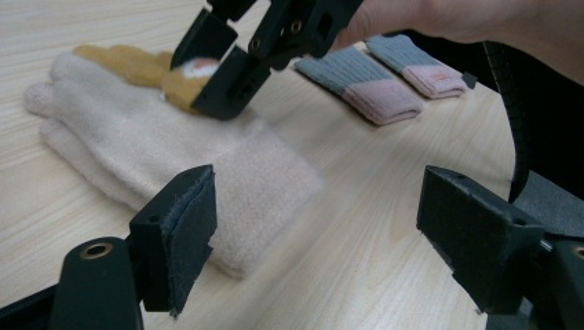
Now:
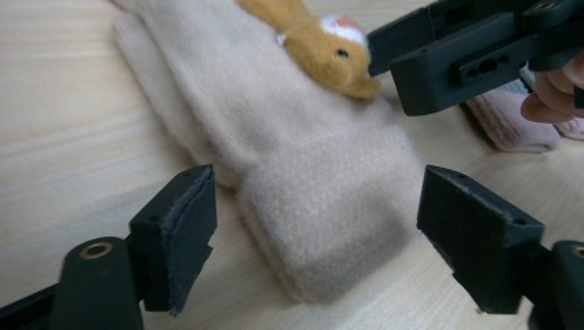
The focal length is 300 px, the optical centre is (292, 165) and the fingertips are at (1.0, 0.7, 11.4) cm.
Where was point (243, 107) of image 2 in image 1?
[149, 160]
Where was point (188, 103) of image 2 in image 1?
[110, 172]
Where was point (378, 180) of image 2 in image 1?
[261, 174]
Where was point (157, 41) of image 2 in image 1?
[77, 135]
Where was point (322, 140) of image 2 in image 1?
[213, 161]
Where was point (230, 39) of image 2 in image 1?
[126, 114]
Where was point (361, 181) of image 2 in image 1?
[248, 179]
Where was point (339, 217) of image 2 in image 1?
[237, 208]
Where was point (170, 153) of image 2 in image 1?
[113, 209]
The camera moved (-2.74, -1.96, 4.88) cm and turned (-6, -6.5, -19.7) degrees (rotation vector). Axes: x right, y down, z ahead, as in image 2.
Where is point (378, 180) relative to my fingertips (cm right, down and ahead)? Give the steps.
In image 1: (261, 174)
Lens distortion: small
Corrected for the turn = (261, 174) rotated by (6, 6.5, 19.7) degrees = (299, 138)
Parallax in x = 299 - 378 = -79 px
Pixels from centre = 299 - 292 = 7 px
Depth = (focal length · move right - pixels from centre · move ahead) / parallax = (300 · (-2.74) - 7 · 4.88) / (-79) = (-822 - 34.16) / (-79) = -856.16 / (-79) = 10.8 cm
Right of the camera = (x - centre x) · depth / focal length = (378 - 292) · 10.8 / 300 = 3.1 cm
Down from the camera = (y - centre y) · depth / focal length = (180 - 165) · 10.8 / 300 = 0.5 cm
From the fingertips = (right, down, depth) - fingertips = (3.1, 0.5, 10.8) - (1.0, 0.7, 11.4) = (2.1, -0.2, -0.6) cm
Is that point where the fingertips would close? maybe
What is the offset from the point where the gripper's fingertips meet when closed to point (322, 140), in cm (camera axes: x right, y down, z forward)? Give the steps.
In image 1: (213, 161)
Lens distortion: small
Corrected for the turn = (213, 161) rotated by (6, 6.5, 19.7) degrees = (258, 110)
Parallax in x = 258 - 322 = -64 px
Pixels from centre = 258 - 292 = -34 px
Depth = (focal length · move right - pixels from centre · move ahead) / parallax = (300 · (-2.74) - (-34) · 4.88) / (-64) = (-822 - (-165.92)) / (-64) = -656.08 / (-64) = 10.3 cm
Right of the camera = (x - centre x) · depth / focal length = (322 - 292) · 10.3 / 300 = 1.0 cm
Down from the camera = (y - centre y) · depth / focal length = (140 - 165) · 10.3 / 300 = -0.9 cm
From the fingertips = (right, down, depth) - fingertips = (1.0, -0.9, 10.3) - (1.0, 0.7, 11.4) = (0.0, -1.6, -1.1) cm
Is that point where the fingertips would close? no
